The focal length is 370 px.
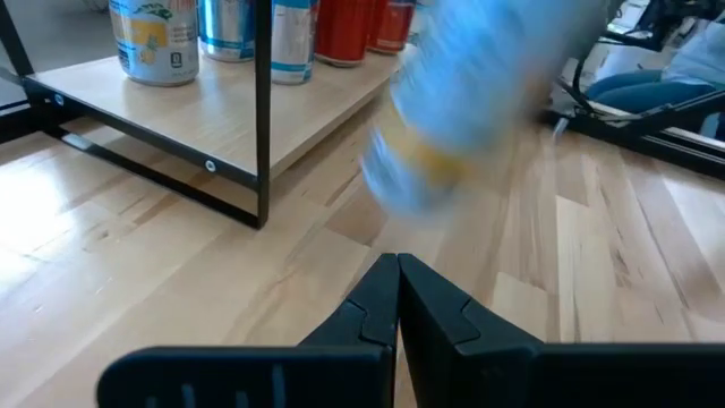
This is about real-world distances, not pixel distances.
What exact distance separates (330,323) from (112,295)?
0.587 feet

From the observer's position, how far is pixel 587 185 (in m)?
0.391

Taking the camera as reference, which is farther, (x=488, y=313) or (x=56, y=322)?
(x=56, y=322)

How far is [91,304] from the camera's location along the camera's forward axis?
184 millimetres

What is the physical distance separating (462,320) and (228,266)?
0.598 ft

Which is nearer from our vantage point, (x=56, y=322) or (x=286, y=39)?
(x=56, y=322)

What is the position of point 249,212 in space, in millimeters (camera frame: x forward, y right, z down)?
(257, -81, 4)

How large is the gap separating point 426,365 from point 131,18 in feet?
0.978

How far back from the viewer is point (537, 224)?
0.315 meters

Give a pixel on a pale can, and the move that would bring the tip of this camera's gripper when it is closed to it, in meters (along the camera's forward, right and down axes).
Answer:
(153, 40), offset (0.153, -0.163, -0.140)

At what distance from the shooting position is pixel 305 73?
0.337m

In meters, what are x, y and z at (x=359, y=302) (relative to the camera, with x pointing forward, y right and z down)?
(0.074, -0.001, 0.019)

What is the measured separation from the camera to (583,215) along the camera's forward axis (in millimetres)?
342

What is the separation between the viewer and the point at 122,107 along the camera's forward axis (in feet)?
0.822

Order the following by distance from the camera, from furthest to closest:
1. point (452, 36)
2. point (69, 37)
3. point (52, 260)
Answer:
point (69, 37), point (52, 260), point (452, 36)

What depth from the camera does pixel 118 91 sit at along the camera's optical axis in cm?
26.7

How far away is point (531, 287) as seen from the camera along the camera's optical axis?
255 millimetres

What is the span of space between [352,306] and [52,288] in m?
0.197
